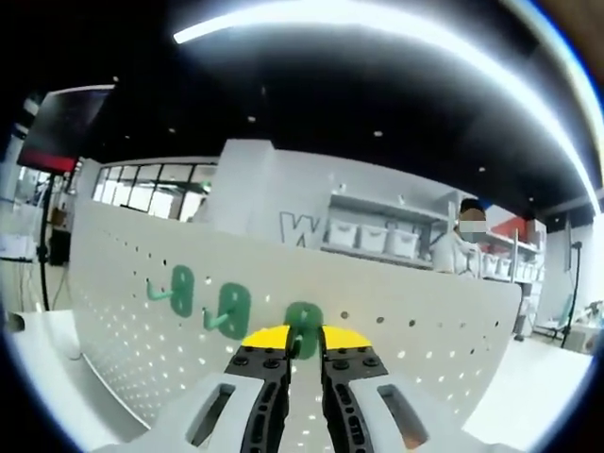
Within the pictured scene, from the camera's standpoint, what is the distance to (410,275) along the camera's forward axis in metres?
0.122

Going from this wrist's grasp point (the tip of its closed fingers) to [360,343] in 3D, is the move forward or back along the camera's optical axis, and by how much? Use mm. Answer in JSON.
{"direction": "back", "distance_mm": 43}

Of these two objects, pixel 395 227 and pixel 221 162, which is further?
pixel 221 162

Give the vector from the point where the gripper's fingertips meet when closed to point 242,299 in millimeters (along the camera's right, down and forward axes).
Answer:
(-57, -8, 6)

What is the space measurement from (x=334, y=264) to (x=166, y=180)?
467.9 centimetres

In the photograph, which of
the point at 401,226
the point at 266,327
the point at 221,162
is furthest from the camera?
the point at 221,162

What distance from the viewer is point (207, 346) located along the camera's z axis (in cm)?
13.2

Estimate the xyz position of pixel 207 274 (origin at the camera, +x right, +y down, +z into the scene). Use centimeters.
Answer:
(-7.5, 3.1, 13.8)

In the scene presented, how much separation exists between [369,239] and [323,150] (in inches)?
61.16

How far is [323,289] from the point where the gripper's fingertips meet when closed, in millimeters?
19

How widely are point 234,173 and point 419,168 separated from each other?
2.710 metres

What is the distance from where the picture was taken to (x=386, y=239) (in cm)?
195.9

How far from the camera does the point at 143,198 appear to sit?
3.496m

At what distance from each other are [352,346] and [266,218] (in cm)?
264.6

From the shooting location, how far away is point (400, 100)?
155.3 cm

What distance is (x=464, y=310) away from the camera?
0.113 metres

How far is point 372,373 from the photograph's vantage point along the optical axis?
60 mm

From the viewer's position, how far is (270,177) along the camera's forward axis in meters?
2.747

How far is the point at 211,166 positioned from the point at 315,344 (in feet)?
13.020

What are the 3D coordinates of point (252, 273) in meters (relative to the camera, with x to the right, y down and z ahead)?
(-0.037, 0.027, 0.134)

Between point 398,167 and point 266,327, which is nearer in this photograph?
point 266,327

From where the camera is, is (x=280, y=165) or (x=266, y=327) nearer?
(x=266, y=327)

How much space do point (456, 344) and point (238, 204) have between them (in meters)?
2.713

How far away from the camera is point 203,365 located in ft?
0.428

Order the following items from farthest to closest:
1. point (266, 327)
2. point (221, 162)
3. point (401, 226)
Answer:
1. point (221, 162)
2. point (401, 226)
3. point (266, 327)

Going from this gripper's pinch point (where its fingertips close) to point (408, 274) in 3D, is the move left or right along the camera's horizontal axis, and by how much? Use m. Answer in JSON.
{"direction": "right", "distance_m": 0.059}

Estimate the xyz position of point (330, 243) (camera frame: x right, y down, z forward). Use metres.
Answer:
(0.254, 0.089, 1.993)
